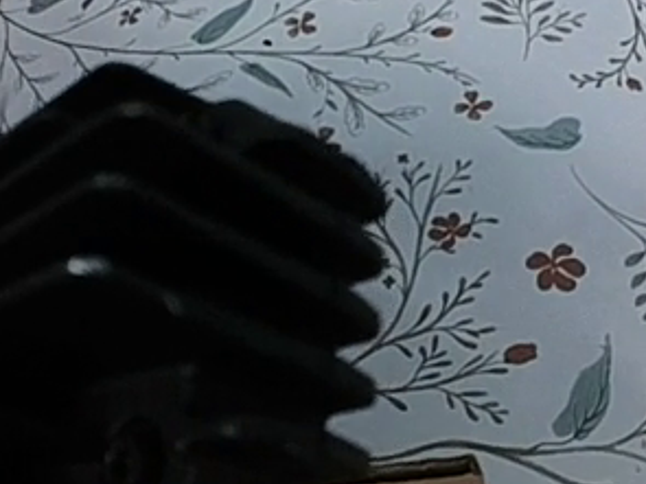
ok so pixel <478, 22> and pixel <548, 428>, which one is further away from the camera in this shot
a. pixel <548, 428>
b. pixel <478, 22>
b.
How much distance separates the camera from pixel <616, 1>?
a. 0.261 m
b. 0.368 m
a.
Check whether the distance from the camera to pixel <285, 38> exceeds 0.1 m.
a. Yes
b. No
a.
